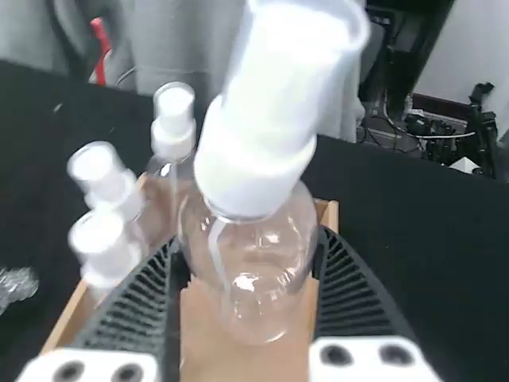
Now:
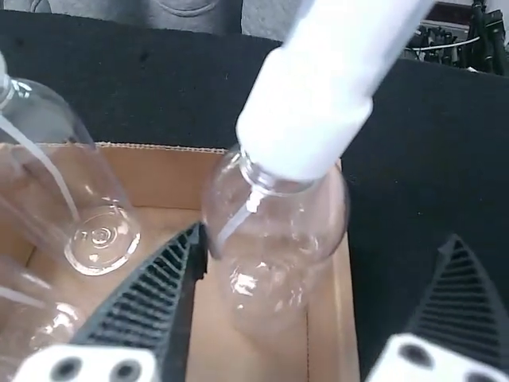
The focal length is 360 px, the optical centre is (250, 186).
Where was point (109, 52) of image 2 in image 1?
hidden
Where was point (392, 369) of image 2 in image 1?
on the gripper
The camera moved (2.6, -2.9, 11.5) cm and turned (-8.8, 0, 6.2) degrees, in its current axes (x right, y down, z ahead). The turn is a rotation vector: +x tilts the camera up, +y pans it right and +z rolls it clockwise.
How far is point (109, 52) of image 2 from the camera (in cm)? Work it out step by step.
Same point in image 1: hidden, so can't triangulate
Estimated depth ≈ 27.3 cm
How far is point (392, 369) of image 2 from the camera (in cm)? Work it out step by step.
Same point in image 1: it moves with the camera, so can't triangulate
Estimated depth ≈ 7.2 cm
